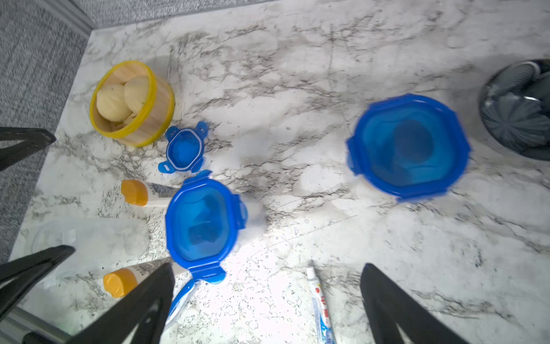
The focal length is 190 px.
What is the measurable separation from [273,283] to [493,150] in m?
0.36

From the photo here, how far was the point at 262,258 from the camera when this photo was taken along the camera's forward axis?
315mm

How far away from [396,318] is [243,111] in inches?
14.49

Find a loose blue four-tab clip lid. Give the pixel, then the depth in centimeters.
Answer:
(184, 150), 40.4 centimeters

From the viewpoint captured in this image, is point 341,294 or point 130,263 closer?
point 341,294

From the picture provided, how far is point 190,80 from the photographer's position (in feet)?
1.47

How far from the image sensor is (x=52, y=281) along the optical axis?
0.42 metres

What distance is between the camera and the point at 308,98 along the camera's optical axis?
359 millimetres

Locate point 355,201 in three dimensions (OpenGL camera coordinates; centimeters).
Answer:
(13.6, -5.0, -29.9)

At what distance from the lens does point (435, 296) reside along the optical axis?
24.8 centimetres

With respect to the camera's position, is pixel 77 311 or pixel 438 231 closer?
pixel 438 231

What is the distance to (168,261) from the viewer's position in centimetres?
31.3

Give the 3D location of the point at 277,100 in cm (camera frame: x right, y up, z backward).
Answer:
(1.9, 12.0, -37.5)

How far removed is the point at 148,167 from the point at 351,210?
41.4cm

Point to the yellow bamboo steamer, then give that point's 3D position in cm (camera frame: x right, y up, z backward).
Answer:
[155,115], at (-23.2, 9.7, -39.6)

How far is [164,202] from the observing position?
1.012ft

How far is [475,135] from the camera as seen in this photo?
0.28 metres

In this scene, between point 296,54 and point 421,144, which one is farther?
point 296,54

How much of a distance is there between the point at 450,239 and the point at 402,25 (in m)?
0.34
